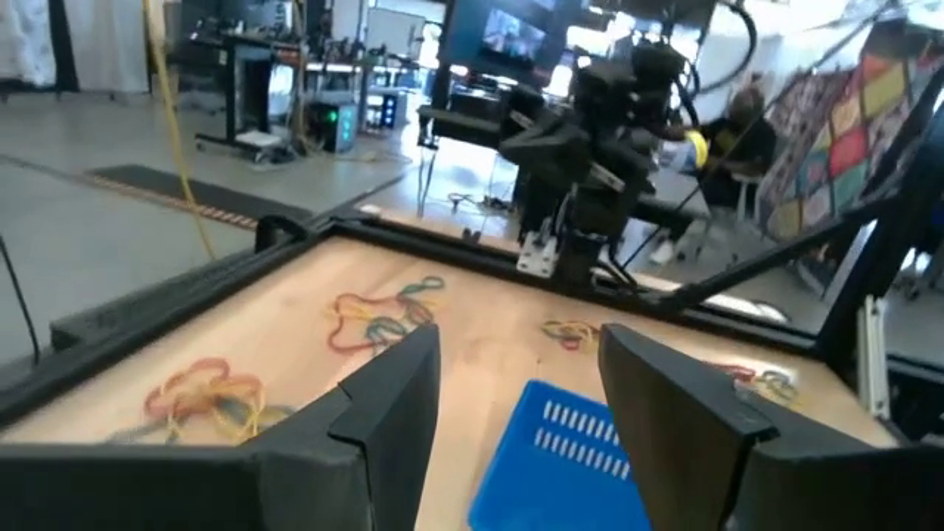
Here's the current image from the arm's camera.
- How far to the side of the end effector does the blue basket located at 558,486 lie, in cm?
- From here, 5.0 cm right.
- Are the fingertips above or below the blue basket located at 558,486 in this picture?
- In the picture, the fingertips are above the blue basket located at 558,486.
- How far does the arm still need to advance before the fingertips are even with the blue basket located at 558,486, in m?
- The blue basket located at 558,486: 0.181 m.
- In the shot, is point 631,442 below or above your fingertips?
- In the shot, point 631,442 is below the fingertips.
